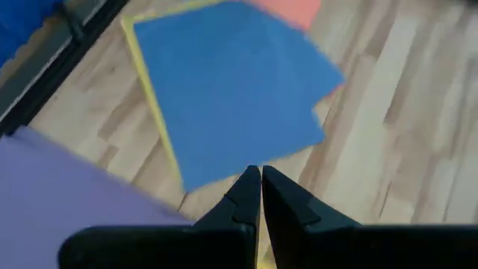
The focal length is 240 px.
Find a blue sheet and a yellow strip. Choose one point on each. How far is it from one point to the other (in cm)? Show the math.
Blue sheet: at (237, 67), depth ≈ 41.3 cm
Yellow strip: at (142, 67), depth ≈ 40.3 cm
Difference across the image ≈ 16.0 cm
Depth difference = 41.3 − 40.3 = 1.0 cm
Straight-line distance = √(difference across the image² + depth difference²) = √(16.0² + 1.0²) = 16.0 cm
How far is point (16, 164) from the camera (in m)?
0.344
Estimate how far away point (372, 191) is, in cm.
37.1
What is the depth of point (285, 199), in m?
0.071
